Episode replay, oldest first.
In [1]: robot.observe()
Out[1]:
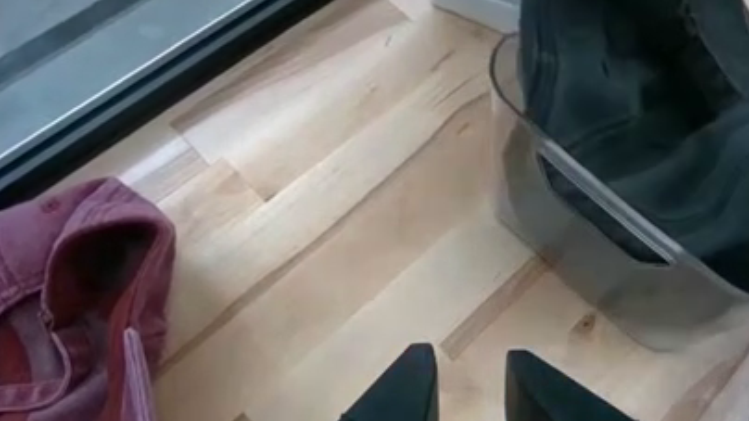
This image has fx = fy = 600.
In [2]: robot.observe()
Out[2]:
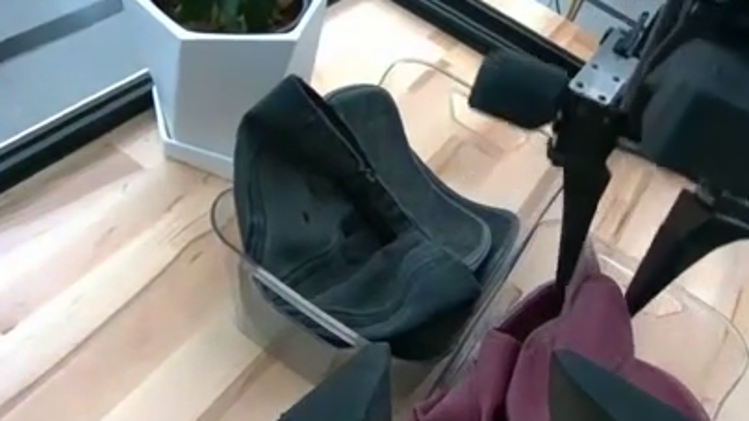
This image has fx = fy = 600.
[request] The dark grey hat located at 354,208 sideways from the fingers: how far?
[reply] Probably 6.4 cm to the left.
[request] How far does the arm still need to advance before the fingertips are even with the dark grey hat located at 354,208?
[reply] 35.2 cm.
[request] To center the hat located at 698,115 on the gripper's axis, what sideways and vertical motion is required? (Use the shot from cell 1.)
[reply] About 14.1 cm to the right and 2.2 cm up.
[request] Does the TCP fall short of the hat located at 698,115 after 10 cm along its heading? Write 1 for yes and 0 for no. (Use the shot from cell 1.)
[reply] 1
